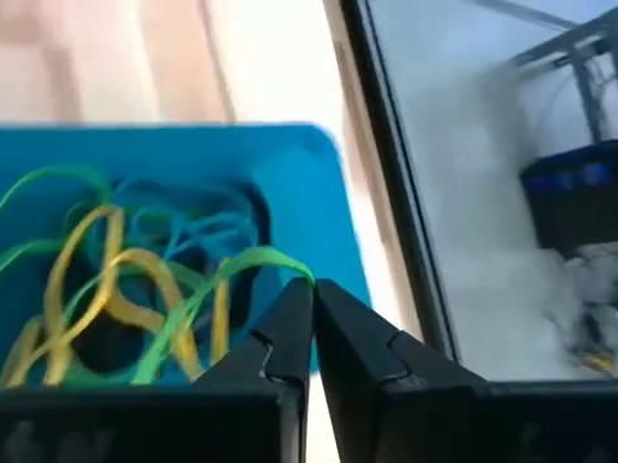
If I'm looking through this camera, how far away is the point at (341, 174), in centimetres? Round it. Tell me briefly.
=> From the viewpoint of this photo, the point at (341, 174) is 24 centimetres away.
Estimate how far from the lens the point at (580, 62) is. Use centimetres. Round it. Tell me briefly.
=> From where the picture was taken, the point at (580, 62) is about 253 centimetres away.
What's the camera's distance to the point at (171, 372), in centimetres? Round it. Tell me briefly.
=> Looking through the camera, the point at (171, 372) is about 19 centimetres away.
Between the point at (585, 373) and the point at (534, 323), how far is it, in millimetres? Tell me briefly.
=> distance from the point at (534, 323) to the point at (585, 373) is roughly 573 millimetres
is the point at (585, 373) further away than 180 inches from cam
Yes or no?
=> no
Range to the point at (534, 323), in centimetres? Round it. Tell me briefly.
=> Looking through the camera, the point at (534, 323) is about 222 centimetres away.
